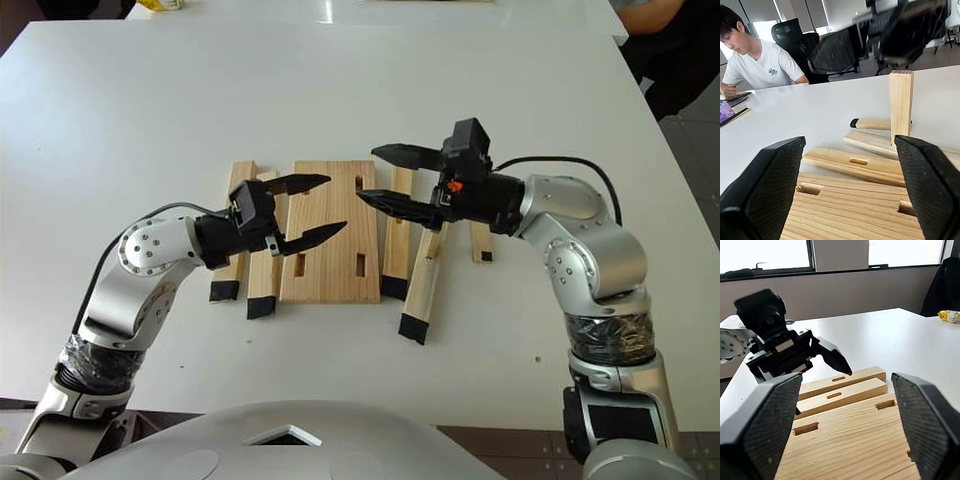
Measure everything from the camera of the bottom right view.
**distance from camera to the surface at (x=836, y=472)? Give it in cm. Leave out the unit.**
17.0

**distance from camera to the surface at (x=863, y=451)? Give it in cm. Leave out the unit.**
18.7

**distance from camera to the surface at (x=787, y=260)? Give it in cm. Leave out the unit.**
128.3

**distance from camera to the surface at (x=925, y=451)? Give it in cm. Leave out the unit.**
6.2

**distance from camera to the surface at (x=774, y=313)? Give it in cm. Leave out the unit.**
20.1

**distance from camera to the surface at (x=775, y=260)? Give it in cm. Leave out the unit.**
126.9

